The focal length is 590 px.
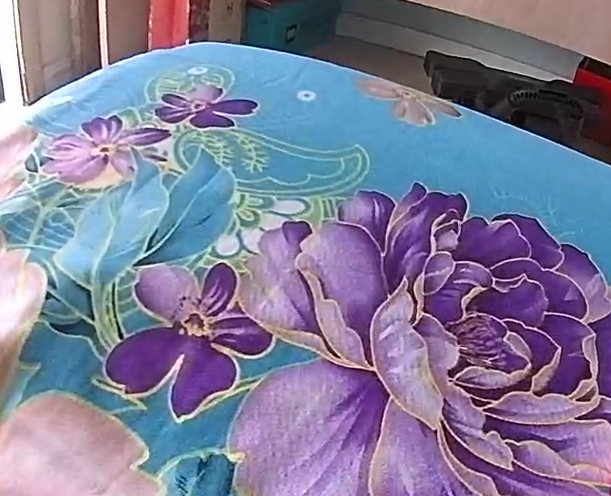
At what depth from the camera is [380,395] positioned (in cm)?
21.2

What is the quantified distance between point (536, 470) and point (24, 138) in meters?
0.341

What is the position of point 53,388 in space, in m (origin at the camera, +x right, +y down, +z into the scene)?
(-0.099, 0.048, 0.205)

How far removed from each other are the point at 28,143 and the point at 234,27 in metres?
1.116

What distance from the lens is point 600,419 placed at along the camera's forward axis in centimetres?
20.7

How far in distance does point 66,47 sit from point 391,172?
1.311 metres

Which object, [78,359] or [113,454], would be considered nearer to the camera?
[113,454]

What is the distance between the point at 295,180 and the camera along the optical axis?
320 millimetres

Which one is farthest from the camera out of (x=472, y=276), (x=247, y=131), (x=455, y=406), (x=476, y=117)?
(x=476, y=117)

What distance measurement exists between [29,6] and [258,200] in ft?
4.128

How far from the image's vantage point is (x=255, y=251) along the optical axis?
0.269 m

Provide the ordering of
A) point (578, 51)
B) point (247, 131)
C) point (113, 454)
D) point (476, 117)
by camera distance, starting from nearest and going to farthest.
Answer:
point (113, 454), point (247, 131), point (476, 117), point (578, 51)

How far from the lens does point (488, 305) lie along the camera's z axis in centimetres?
25.4

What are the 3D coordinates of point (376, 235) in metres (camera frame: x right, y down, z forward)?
(0.035, -0.006, 0.286)

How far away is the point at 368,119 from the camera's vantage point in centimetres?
37.7

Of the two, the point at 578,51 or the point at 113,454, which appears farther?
the point at 578,51

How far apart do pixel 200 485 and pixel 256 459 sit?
0.022 metres

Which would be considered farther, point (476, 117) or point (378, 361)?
point (476, 117)

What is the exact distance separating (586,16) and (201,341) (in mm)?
1282

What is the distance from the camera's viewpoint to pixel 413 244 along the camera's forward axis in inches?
11.14

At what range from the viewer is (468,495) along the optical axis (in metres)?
0.180

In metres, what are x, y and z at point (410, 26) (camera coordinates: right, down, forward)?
(0.269, -0.640, 1.569)

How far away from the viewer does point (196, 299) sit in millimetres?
241
